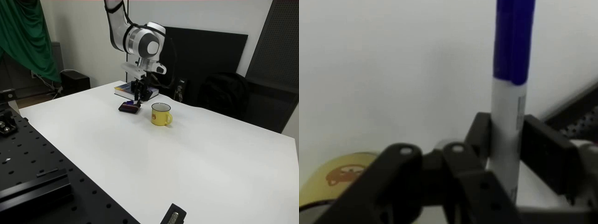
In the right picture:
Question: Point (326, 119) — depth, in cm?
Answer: Its depth is about 24.8 cm.

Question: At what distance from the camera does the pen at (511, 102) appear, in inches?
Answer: Its depth is about 5.7 in.

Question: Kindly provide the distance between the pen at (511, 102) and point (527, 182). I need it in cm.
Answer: 3.6 cm

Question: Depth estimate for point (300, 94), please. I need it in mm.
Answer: It's about 241 mm away.

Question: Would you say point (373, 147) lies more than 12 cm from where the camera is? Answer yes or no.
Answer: Yes

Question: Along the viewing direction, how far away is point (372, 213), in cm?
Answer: It's 9.4 cm away.

